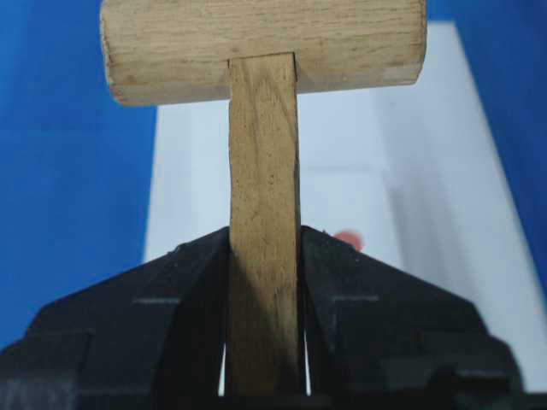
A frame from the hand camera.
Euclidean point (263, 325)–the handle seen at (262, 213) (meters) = 0.026
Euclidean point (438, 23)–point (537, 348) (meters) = 0.266
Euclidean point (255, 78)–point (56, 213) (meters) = 0.228
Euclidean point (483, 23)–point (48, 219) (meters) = 0.359
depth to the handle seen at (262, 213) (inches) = 5.1
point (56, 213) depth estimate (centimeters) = 32.8
